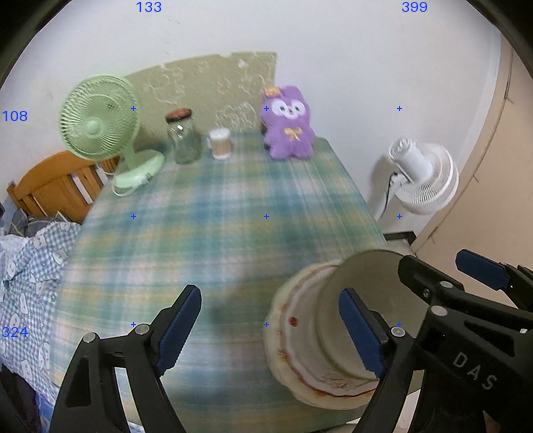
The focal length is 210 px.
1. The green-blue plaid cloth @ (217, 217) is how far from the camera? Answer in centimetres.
Around 38.9 centimeters.
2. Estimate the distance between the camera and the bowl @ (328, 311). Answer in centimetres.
Around 16.2 centimeters.
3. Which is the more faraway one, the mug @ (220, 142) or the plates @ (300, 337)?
The mug.
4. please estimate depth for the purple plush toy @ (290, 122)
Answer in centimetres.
Around 46.6 centimeters.
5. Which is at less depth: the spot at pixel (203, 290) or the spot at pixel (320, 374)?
The spot at pixel (320, 374).
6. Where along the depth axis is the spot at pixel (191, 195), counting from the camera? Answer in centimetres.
Around 42.6 centimeters.
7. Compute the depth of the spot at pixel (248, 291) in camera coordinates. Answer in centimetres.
Around 29.9 centimeters.
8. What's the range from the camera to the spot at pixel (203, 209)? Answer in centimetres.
Around 40.1 centimeters.
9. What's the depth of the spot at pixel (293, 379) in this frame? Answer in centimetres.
Around 18.5 centimeters.
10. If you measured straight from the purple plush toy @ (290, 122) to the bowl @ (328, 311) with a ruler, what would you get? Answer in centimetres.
Around 46.0 centimeters.
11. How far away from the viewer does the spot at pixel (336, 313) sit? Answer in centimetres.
Around 16.1 centimeters.
